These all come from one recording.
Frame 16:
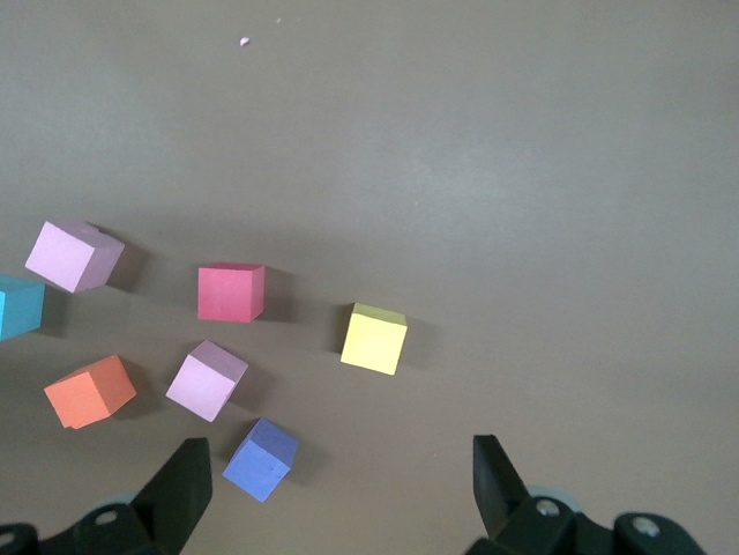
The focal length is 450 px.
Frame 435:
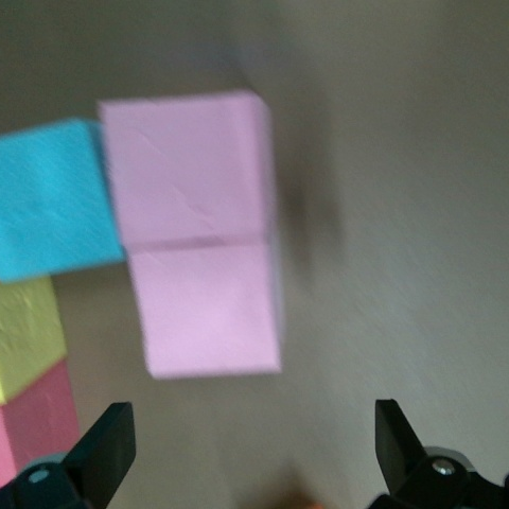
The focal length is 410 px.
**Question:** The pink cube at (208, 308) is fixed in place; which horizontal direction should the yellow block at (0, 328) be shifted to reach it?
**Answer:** right

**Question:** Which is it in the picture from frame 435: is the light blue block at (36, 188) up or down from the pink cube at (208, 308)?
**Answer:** up

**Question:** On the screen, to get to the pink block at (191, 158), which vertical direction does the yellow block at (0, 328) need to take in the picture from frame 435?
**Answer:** up

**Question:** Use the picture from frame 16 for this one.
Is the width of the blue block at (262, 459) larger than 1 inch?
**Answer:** yes

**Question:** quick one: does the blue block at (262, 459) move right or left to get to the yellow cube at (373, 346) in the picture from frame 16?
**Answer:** right

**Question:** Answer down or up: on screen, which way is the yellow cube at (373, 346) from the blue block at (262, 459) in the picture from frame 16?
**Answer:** up

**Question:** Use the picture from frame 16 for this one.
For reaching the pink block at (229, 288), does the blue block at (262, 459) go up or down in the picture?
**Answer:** up

